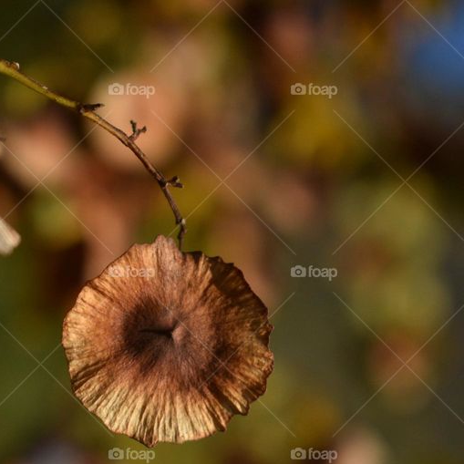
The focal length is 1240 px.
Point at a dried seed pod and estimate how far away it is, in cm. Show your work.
Position in the image: (167, 344)
Endpoints: (63, 344), (267, 344)
Span in pixels = 267 - 63 = 204 px
Real span ≈ 2.3 cm
Depth = focal length · real span / span in pixels = 1240 · 2.3 / 204 = 14.0 cm
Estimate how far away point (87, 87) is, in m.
0.227
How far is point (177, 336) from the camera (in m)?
0.142
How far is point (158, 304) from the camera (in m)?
0.143
